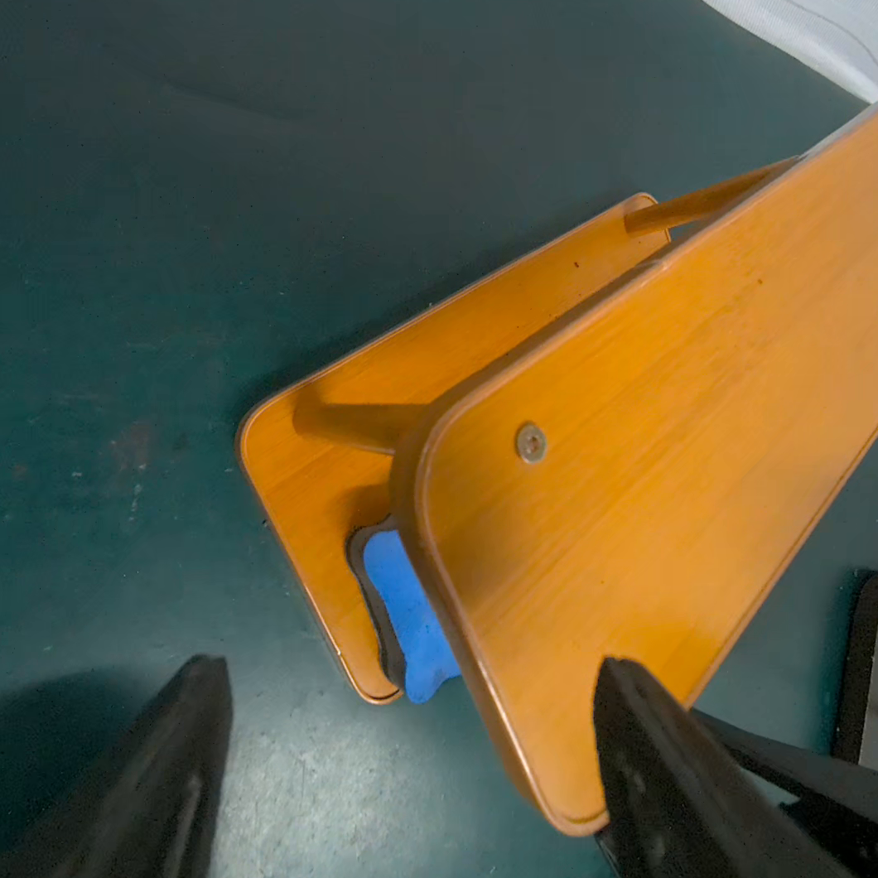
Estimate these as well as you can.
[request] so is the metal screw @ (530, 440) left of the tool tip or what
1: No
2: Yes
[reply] 1: No
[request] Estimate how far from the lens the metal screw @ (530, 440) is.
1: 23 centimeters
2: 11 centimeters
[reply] 2: 11 centimeters
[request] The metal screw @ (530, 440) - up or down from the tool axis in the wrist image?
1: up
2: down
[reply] 1: up
